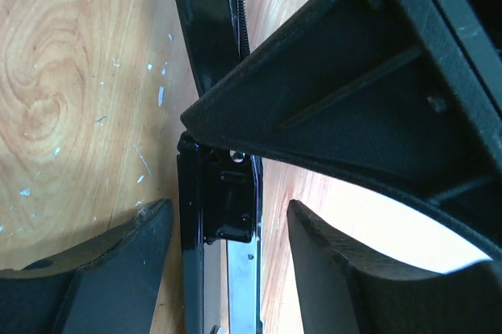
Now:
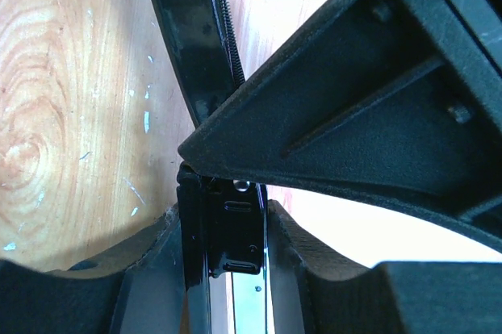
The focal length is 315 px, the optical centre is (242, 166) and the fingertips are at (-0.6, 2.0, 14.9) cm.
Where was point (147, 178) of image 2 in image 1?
[155, 150]
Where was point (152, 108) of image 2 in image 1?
[167, 84]
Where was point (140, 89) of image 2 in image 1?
[157, 65]
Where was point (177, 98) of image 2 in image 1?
[191, 77]
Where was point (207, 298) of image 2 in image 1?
[200, 264]
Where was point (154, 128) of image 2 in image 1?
[167, 103]
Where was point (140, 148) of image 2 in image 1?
[152, 120]
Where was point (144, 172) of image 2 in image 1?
[153, 143]
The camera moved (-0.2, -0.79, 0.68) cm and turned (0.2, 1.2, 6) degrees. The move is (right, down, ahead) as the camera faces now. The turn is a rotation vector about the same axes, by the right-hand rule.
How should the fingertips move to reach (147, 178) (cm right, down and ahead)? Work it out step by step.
Match in image 1: (155, 150)
Lens distortion: small
With the camera's turn undone = (155, 150) rotated by (-0.2, -1.2, -6) degrees = (147, 161)
Parallax in y = 161 - 178 = -17 px
Pixels from centre = 161 - 166 = -5 px
Depth = (focal length × move down - pixels from centre × move ahead) / parallax = (315 × (-0.79) - (-5) × 0.68) / (-17) = (-248.85 - (-3.4)) / (-17) = -245.45 / (-17) = 14.4 cm
Right of the camera = (x - centre x) × depth / focal length = (147 - 242) × 14.4 / 315 = -4.3 cm
Down from the camera = (y - centre y) × depth / focal length = (178 - 166) × 14.4 / 315 = 0.5 cm
From the fingertips = (right, down, depth) - fingertips = (-4.3, 0.5, 14.4) - (-0.6, 2.0, 14.9) = (-3.7, -1.5, -0.5) cm
Between the fingers? maybe
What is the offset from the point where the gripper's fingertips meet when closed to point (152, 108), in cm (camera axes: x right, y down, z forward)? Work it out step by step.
Match in image 1: (167, 84)
Lens distortion: small
With the camera's turn undone = (167, 84) rotated by (-0.2, -1.2, -6) degrees = (152, 93)
Parallax in y = 93 - 108 = -15 px
Pixels from centre = 93 - 166 = -73 px
Depth = (focal length × move down - pixels from centre × move ahead) / parallax = (315 × (-0.79) - (-73) × 0.68) / (-15) = (-248.85 - (-49.64)) / (-15) = -199.21 / (-15) = 13.3 cm
Right of the camera = (x - centre x) × depth / focal length = (152 - 242) × 13.3 / 315 = -3.8 cm
Down from the camera = (y - centre y) × depth / focal length = (108 - 166) × 13.3 / 315 = -2.4 cm
From the fingertips = (right, down, depth) - fingertips = (-3.8, -2.4, 13.3) - (-0.6, 2.0, 14.9) = (-3.2, -4.4, -1.6) cm
Between the fingers? no
